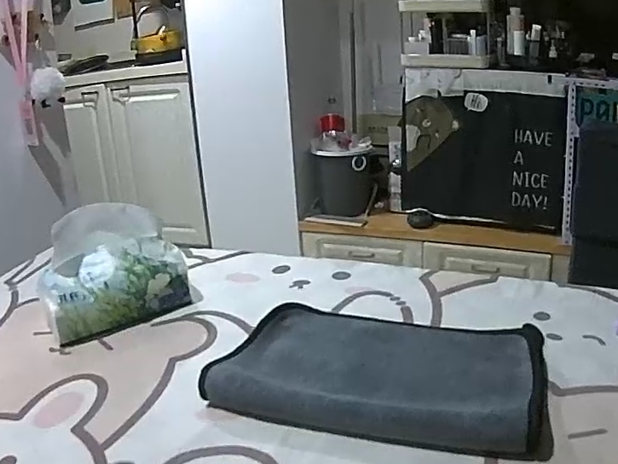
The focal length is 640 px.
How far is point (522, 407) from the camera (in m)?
0.515
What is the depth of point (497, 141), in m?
2.239
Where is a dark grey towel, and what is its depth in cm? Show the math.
Location: (312, 368)
Opposite edges: (211, 363), (545, 393)
Span in the image = sqrt((545 - 211)^2 + (393 - 363)^2) = 335 px
Physical span: about 31.0 cm
Distance from the camera = focal length * physical span / span in the image = 640 * 31.0 / 335 = 59.2 cm
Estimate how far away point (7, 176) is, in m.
1.221
